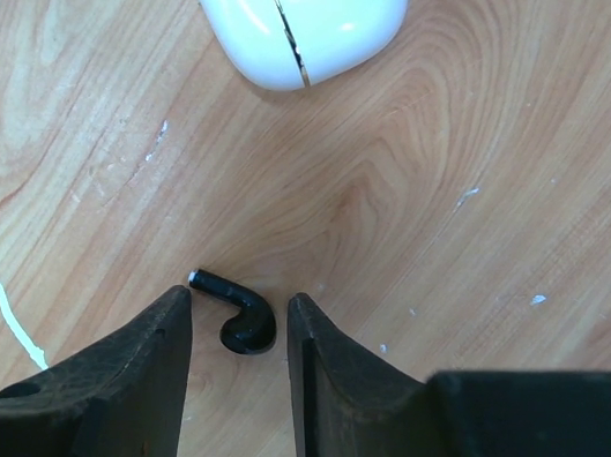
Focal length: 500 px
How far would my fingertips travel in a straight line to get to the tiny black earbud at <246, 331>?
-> 10 millimeters
